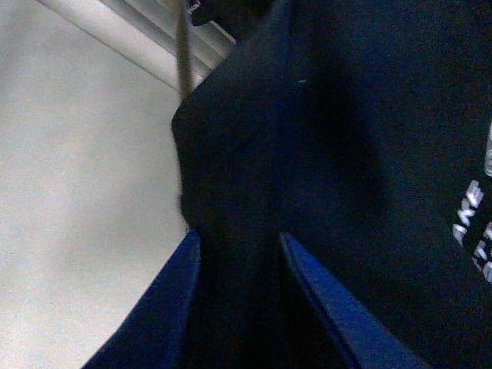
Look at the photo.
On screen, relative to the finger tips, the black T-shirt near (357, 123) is higher.
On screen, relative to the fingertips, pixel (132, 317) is lower.
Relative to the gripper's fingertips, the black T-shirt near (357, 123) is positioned 0.043 metres to the right, 0.014 metres up and 0.043 metres forward.
